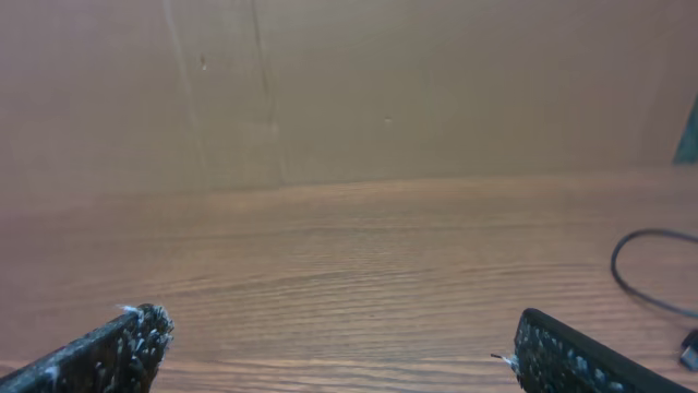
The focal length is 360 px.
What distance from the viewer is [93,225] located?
0.58m

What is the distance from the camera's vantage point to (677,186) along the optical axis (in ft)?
1.70

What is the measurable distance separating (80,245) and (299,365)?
42.9 cm

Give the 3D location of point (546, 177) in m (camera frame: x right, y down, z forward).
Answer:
(0.334, -0.029, 0.584)

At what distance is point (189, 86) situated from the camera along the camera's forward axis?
592 mm

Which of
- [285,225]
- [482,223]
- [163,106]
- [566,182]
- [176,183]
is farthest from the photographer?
[176,183]

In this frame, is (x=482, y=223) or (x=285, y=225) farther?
(x=285, y=225)

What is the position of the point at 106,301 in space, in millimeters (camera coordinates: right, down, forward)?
(-274, 122, 400)

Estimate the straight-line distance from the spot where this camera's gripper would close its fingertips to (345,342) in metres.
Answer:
0.24

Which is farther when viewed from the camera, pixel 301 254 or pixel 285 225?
pixel 285 225

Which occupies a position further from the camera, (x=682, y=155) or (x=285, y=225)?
(x=682, y=155)

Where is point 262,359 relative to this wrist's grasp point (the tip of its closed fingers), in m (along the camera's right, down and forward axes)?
(-0.073, 0.110, 0.215)

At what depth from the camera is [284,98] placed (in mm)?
589

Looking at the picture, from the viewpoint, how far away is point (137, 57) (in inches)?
22.75

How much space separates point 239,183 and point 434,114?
0.37 meters

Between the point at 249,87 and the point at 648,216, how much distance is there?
0.60 metres

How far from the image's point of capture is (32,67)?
0.60 m

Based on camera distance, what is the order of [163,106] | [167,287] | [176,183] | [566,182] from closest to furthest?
[167,287] → [566,182] → [163,106] → [176,183]

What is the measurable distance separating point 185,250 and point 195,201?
0.17 m

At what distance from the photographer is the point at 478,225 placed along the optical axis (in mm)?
472

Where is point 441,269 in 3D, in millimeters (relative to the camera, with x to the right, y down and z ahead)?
(107, 84, 399)

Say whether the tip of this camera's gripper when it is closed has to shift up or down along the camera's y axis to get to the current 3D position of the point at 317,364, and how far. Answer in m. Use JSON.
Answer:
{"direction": "down", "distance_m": 0.109}

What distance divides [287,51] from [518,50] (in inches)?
13.99

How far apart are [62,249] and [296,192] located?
0.36 metres

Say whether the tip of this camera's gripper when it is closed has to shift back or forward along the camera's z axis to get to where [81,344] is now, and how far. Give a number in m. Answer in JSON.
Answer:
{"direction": "back", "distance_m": 0.026}

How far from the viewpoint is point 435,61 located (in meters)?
0.55

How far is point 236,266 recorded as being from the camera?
43.8 cm
